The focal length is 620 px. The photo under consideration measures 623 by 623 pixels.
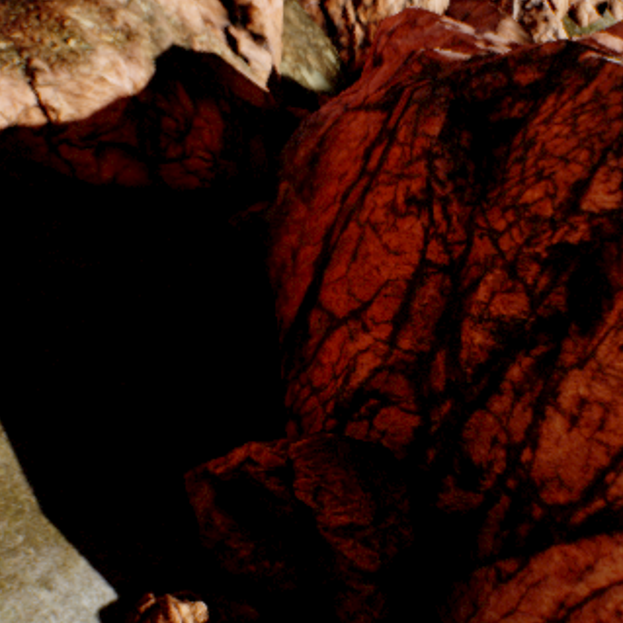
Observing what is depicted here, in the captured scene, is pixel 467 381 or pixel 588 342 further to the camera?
pixel 467 381

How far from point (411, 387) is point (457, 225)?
12.1ft

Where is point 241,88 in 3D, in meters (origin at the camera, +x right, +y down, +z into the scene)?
(-2.42, -8.42, 24.77)

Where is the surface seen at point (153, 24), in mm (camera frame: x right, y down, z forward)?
(-4792, -9161, 21483)

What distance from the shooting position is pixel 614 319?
37.1 feet

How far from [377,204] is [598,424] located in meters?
7.26

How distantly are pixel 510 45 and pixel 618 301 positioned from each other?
10411 mm

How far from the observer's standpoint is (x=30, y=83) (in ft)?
61.6

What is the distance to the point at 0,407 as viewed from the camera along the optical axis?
514 inches

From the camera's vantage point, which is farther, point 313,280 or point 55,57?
point 55,57

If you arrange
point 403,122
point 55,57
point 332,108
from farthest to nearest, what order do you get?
point 332,108
point 55,57
point 403,122

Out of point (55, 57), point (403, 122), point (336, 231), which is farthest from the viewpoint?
point (55, 57)

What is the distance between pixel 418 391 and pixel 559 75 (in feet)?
26.6

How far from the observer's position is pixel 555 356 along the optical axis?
1202 cm

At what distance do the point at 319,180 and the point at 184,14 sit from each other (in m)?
9.29

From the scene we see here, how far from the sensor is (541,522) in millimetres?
12373

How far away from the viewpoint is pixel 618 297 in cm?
1127

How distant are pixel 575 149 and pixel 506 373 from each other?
484cm

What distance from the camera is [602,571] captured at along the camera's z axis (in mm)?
11315

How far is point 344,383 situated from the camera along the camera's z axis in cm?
1419

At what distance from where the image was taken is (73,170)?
1923cm

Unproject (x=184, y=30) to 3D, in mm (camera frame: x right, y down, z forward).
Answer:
(-4225, -9944, 23582)
